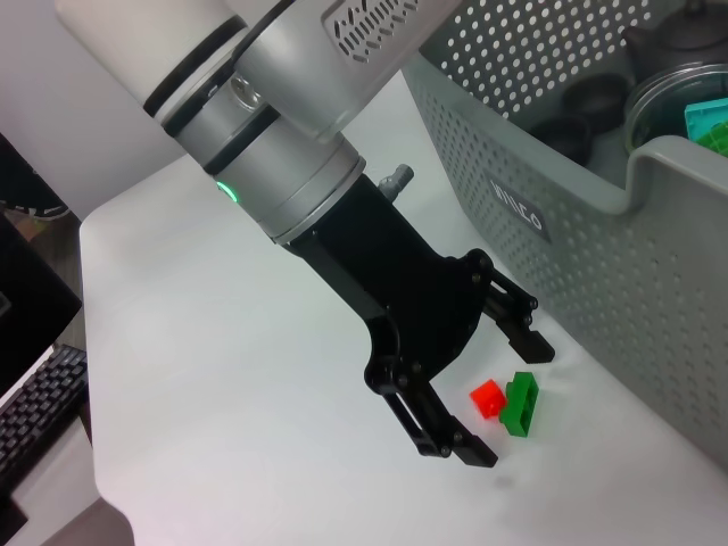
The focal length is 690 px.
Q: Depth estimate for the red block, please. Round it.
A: 37 centimetres.
